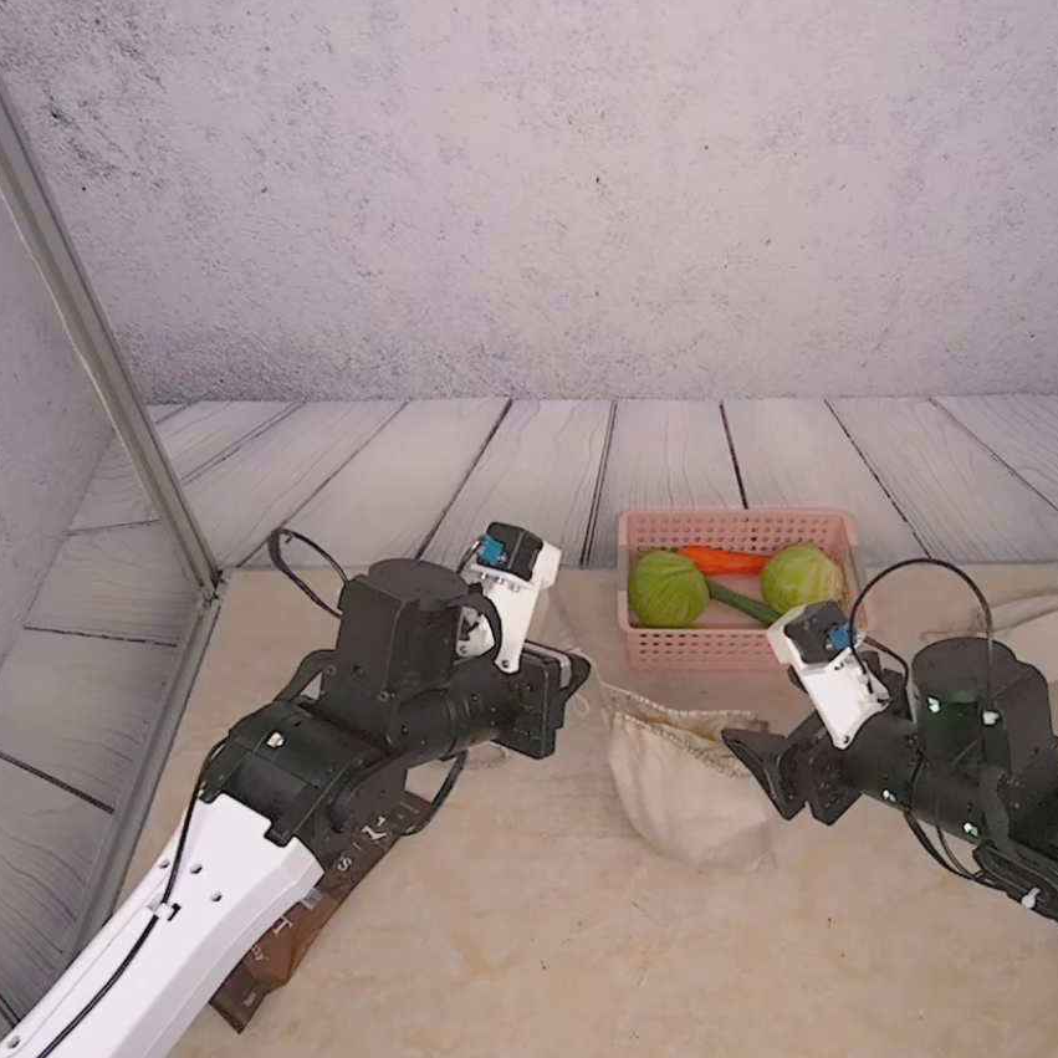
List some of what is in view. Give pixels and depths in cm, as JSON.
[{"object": "orange carrot", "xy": [711, 560], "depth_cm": 122.0}]
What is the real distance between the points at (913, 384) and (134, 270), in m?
0.84
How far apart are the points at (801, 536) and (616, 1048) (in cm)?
66.9
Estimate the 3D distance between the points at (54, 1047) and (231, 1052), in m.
0.49
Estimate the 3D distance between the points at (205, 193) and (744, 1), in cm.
52.7
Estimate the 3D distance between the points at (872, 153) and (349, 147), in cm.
49.0
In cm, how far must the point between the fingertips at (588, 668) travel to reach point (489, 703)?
12.6
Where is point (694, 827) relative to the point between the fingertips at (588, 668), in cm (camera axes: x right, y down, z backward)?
9.1, 14.3, -12.0
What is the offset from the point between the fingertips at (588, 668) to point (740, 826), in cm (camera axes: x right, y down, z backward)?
13.1, 14.1, -11.7
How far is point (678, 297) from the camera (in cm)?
99.0
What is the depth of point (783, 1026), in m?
0.86
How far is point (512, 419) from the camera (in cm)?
110.3
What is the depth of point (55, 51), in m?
0.81
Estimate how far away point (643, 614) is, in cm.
113.5
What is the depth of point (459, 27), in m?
0.80
